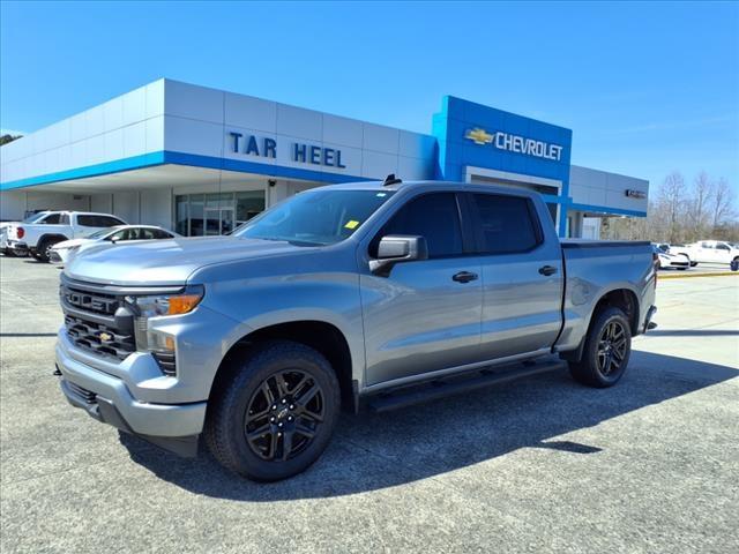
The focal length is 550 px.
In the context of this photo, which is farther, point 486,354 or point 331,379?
point 486,354

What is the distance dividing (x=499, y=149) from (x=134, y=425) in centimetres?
2623

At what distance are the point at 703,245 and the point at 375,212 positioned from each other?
147ft

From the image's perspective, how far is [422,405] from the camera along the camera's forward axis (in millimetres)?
4918

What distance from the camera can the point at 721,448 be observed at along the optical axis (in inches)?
165

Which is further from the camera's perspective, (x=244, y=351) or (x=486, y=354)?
(x=486, y=354)

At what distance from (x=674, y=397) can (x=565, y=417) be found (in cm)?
156

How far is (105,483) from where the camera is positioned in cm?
337

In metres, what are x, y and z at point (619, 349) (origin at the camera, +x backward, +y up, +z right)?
(-5.88, -0.77, 2.66)

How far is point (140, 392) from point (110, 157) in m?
21.4

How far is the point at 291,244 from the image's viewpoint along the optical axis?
3814 millimetres

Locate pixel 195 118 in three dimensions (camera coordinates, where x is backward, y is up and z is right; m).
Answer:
(-18.14, 5.22, -5.71)

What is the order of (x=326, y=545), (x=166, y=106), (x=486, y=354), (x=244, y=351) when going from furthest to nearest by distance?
(x=166, y=106), (x=486, y=354), (x=244, y=351), (x=326, y=545)

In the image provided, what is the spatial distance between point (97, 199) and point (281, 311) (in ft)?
130

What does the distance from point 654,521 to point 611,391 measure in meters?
2.73

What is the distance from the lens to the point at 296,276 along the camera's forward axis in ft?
11.0

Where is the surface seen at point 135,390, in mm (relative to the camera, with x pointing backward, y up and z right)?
(-2959, -610, -1254)

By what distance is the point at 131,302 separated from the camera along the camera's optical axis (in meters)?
3.05

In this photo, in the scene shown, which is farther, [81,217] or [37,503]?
[81,217]

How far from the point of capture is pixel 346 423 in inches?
176

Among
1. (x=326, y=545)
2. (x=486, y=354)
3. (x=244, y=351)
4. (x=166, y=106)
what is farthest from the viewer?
(x=166, y=106)

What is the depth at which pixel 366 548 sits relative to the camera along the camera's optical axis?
2.73 meters

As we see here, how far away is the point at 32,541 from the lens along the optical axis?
276 cm
